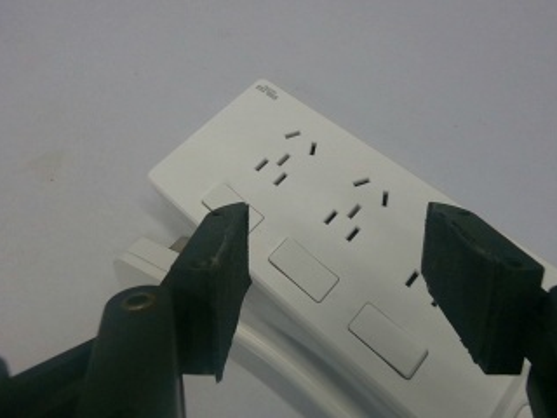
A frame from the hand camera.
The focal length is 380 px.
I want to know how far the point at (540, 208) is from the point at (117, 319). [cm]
20.3
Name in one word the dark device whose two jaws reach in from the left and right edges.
gripper
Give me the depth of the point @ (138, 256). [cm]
16.1
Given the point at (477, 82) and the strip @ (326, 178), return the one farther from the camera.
point at (477, 82)
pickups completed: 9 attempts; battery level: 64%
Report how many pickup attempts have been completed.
9 attempts
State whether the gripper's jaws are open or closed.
open
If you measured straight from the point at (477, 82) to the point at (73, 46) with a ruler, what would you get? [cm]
27.8
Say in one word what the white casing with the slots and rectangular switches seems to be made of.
plastic
